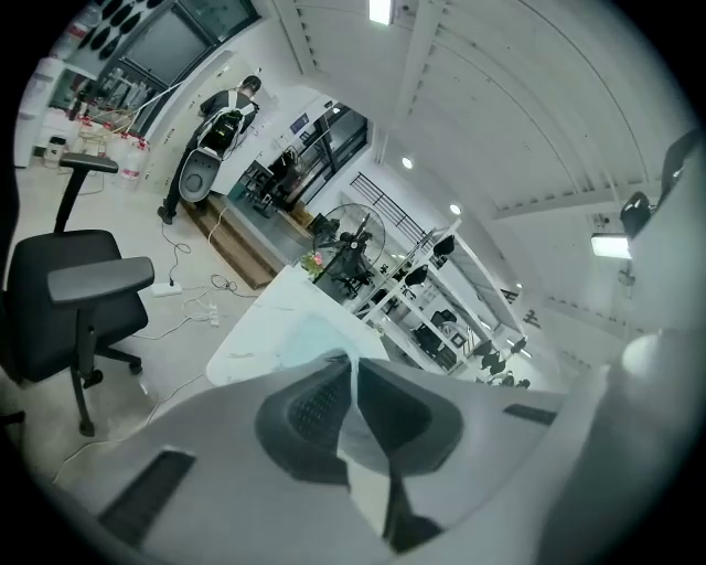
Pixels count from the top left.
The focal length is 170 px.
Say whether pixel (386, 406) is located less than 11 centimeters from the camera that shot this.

yes

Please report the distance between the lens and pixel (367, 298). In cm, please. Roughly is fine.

About 221 centimeters from the camera.

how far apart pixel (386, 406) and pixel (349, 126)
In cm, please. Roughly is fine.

Roughly 641 centimeters in a straight line.

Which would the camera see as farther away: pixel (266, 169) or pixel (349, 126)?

Farther: pixel (349, 126)

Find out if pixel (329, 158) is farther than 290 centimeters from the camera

yes

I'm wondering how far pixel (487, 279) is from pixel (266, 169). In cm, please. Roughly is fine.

My estimate is 395 centimeters.

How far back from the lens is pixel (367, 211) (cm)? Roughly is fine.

About 152 centimeters from the camera.

